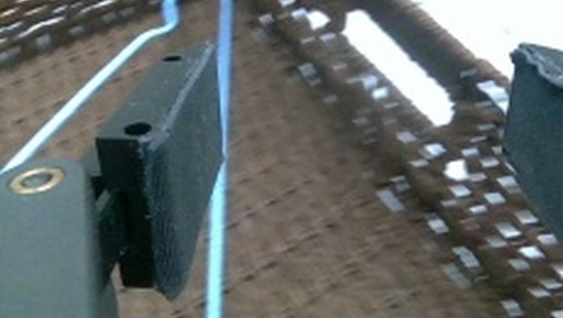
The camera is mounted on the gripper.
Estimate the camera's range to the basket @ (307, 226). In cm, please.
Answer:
28.2cm.
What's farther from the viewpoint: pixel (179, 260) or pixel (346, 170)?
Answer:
Pixel (346, 170).
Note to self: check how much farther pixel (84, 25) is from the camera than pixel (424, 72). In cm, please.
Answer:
12.8cm.
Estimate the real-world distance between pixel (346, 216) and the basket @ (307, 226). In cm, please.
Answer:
2.2cm.
